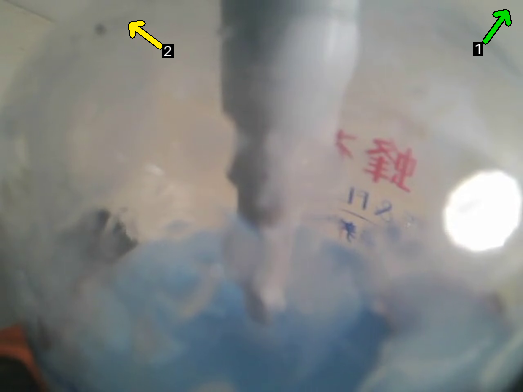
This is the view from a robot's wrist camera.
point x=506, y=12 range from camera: 0.323 m
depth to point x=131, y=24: 0.443 m
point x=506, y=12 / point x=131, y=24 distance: 0.360 m
